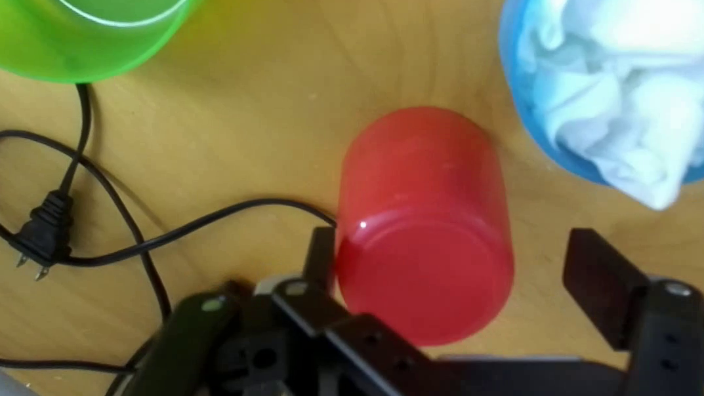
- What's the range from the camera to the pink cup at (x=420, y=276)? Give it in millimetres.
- 148 mm
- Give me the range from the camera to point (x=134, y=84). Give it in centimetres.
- 21.7 cm
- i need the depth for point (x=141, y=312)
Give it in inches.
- 10.7 in
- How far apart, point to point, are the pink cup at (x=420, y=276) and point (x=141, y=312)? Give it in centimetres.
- 19.1 cm
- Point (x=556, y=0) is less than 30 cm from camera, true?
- yep
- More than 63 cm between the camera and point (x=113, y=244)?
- nope
